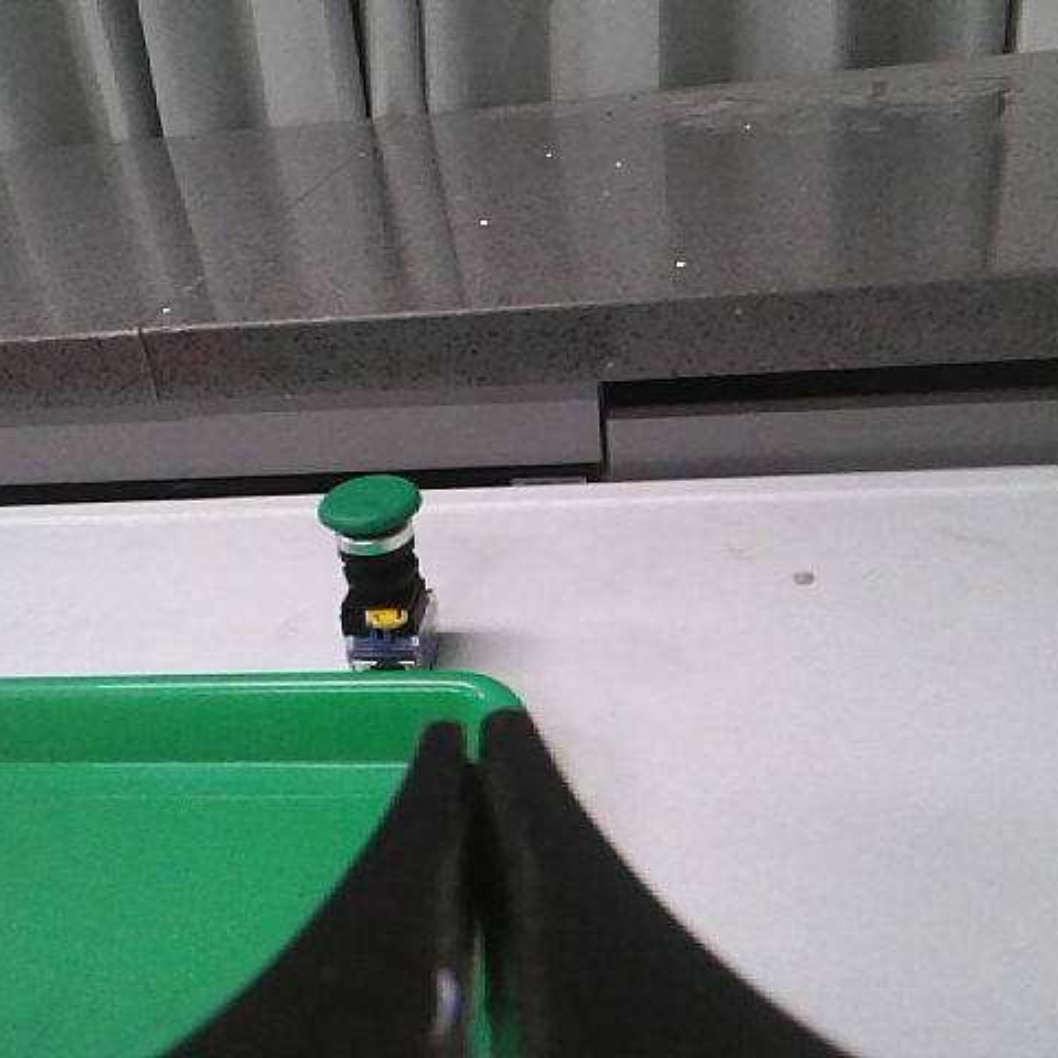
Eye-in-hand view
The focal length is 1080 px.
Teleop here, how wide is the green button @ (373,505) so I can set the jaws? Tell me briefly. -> Just about 37 millimetres.
